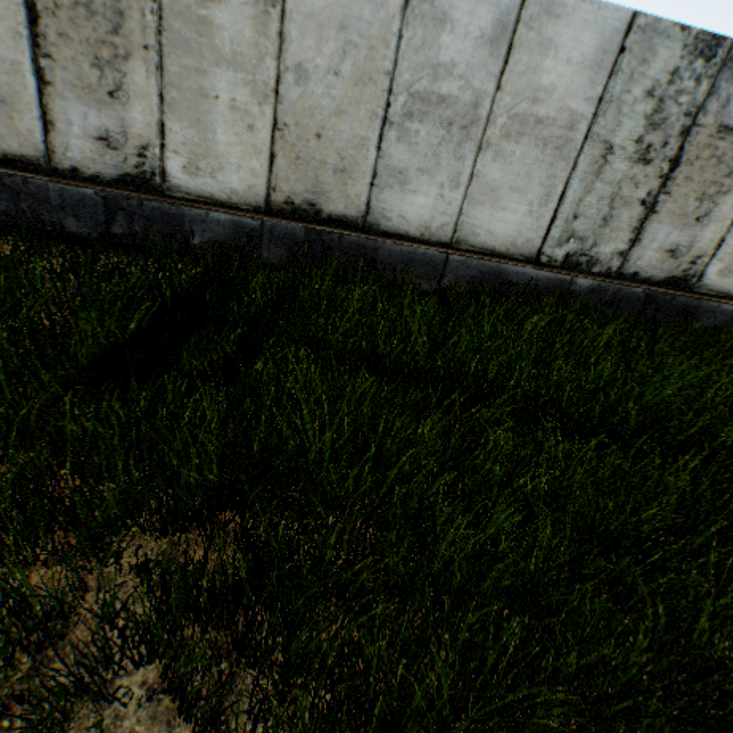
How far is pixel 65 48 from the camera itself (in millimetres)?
5295

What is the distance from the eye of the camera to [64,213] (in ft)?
20.5

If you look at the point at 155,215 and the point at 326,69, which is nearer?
the point at 326,69

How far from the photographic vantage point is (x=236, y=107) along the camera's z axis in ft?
18.6

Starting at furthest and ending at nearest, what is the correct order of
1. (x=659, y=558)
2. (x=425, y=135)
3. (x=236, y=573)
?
(x=425, y=135) > (x=659, y=558) > (x=236, y=573)

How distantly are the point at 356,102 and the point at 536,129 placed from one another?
7.02 ft

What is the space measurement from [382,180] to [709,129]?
13.2 feet

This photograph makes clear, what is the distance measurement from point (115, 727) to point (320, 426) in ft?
7.58

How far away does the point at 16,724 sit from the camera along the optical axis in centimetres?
255

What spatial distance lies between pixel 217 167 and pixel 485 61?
3.28 m

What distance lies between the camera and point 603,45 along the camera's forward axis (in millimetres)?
5404

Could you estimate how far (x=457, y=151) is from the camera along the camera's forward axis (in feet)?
19.7

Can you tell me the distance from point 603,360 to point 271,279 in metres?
3.95

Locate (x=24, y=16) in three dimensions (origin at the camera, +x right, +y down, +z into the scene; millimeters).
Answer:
(-3402, -3502, 5130)

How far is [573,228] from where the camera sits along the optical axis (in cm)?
661

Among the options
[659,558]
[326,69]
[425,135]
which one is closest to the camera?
[659,558]

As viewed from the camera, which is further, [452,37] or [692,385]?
[692,385]

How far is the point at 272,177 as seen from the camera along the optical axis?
20.0 feet

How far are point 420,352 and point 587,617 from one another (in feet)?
9.40

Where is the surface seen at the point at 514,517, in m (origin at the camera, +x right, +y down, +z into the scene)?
(1.03, 1.04, 3.50)

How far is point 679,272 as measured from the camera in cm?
705

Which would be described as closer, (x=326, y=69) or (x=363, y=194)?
(x=326, y=69)

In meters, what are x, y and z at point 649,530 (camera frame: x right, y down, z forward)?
(2.09, 1.20, 3.70)
